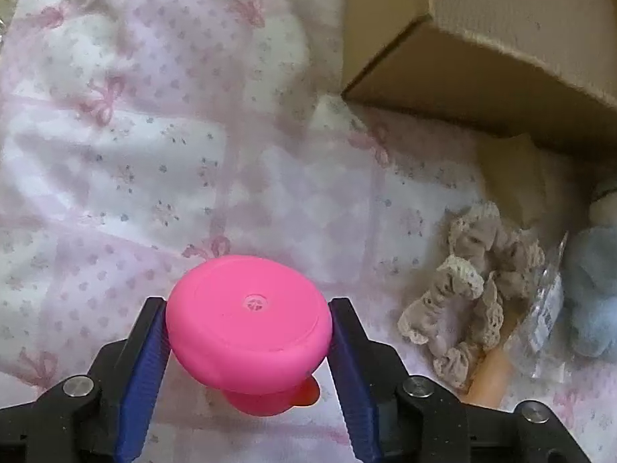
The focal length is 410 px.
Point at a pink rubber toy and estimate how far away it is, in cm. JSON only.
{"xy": [248, 325], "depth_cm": 9.7}
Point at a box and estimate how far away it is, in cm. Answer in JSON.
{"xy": [506, 105], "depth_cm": 13.6}
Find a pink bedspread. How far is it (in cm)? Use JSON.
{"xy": [132, 92], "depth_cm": 17.6}
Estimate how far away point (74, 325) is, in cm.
14.4
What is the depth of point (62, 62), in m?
0.190
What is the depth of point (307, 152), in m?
0.173
